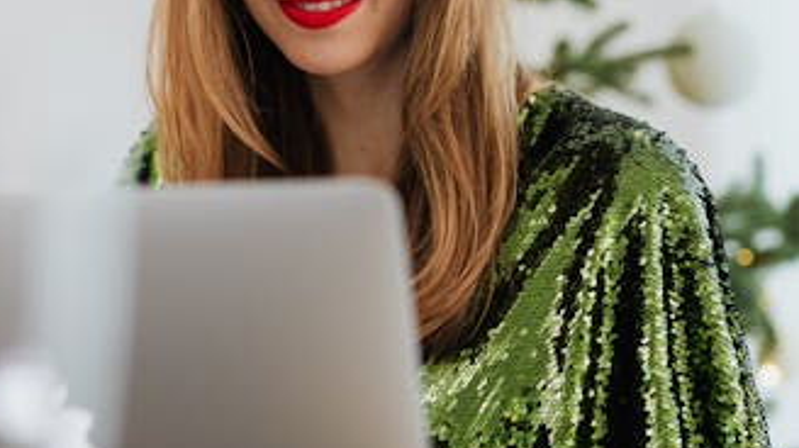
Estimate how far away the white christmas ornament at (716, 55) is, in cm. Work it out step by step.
Opposite edges: (711, 13), (711, 109)
Physical size ≈ 11.4 cm
Size in pixels = 109 − 13 = 96 px
Focal length ≈ 2210 px
Distance from the camera = focal length × physical size ÷ size in pixels = 2210 × 11.4 ÷ 96 = 262.4 cm
